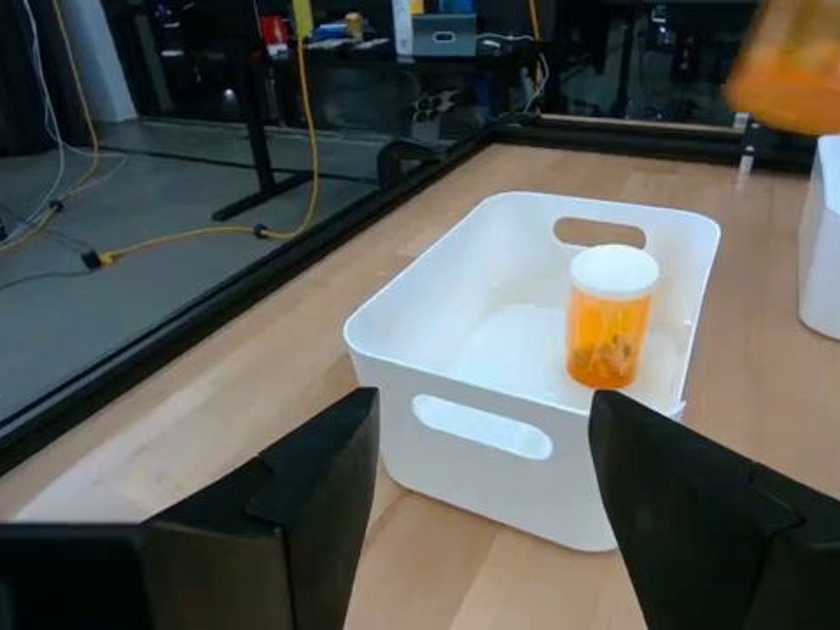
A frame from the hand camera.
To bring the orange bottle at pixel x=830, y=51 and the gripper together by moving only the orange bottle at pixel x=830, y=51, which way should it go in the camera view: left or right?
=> Left
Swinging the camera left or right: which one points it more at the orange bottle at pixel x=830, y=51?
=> Right
